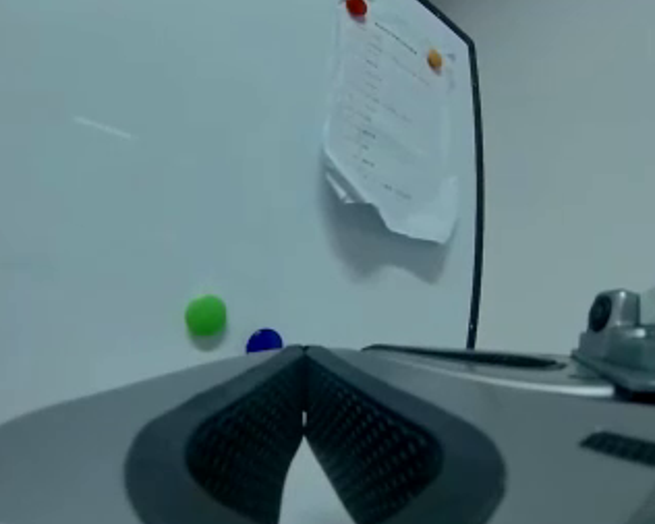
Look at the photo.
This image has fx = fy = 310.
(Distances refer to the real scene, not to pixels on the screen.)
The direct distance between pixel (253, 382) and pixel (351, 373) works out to 1.2 in.
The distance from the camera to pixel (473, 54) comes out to 17.5 in.
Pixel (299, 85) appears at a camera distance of 9.9 in.
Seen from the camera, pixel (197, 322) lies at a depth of 8.0 in.
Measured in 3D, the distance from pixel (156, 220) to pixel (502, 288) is 42.9 in.
